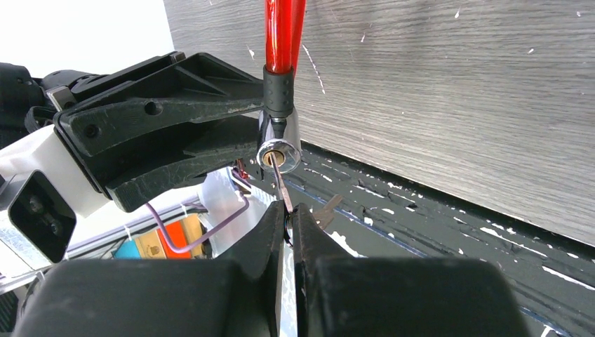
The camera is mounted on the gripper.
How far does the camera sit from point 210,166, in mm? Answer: It's roughly 199 millimetres from the lens.
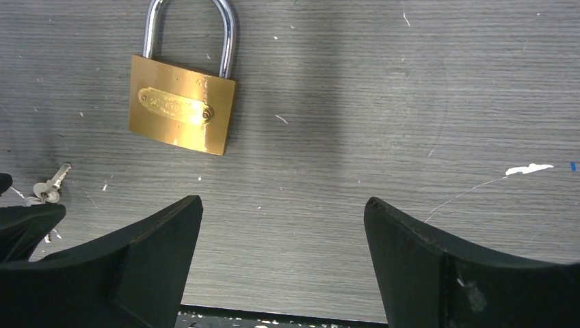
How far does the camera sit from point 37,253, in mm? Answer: It's roughly 261 millimetres from the lens.
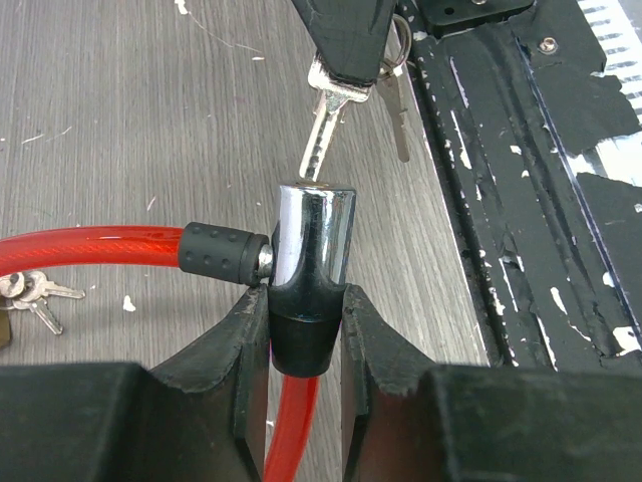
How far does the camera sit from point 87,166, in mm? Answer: It's roughly 287 millimetres from the lens.
